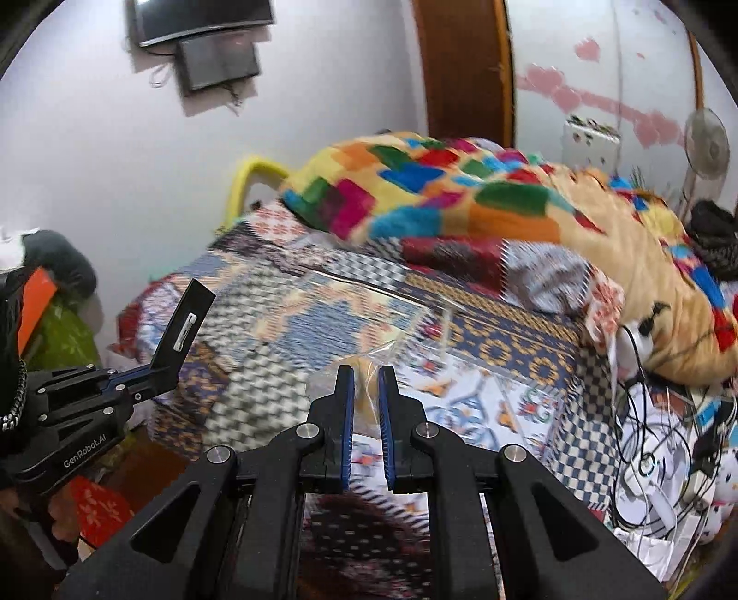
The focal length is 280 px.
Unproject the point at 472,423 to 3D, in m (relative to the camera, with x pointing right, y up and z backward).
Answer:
(0.123, -0.131, -0.279)

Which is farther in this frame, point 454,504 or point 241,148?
point 241,148

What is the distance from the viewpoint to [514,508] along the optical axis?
0.144 feet

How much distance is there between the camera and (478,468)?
60 millimetres

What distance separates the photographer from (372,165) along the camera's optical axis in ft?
2.431

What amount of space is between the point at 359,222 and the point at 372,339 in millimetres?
382

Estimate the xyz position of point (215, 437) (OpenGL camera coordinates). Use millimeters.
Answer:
(-212, -193, -344)

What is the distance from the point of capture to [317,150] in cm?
158.7

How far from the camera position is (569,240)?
0.390 metres

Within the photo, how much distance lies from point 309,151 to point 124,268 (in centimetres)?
123.2

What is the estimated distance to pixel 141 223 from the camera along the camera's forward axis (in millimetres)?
911

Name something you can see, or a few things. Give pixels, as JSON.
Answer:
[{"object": "clear crumpled plastic bag", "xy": [364, 369]}]

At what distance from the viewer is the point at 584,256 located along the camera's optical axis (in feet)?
1.206

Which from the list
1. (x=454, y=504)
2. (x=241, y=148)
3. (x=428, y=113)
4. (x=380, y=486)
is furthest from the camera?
(x=428, y=113)

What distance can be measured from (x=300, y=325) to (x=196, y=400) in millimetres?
211

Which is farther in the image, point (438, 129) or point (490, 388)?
point (438, 129)

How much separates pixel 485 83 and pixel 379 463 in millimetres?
2818

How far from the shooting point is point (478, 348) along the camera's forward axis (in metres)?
0.347
